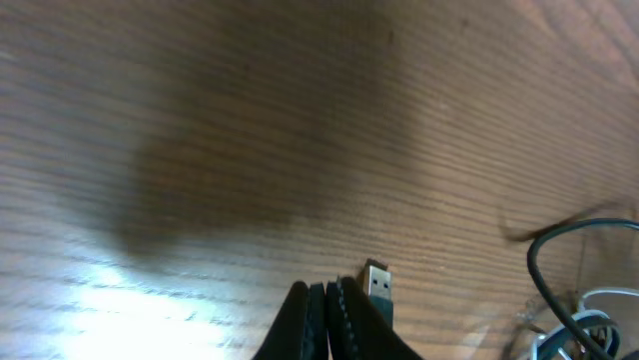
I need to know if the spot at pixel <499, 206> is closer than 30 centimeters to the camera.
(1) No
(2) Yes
(2) Yes
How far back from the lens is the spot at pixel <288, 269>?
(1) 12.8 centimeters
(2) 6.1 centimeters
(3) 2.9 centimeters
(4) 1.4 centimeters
(1) 12.8 centimeters
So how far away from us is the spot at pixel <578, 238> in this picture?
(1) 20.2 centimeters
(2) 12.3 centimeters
(1) 20.2 centimeters
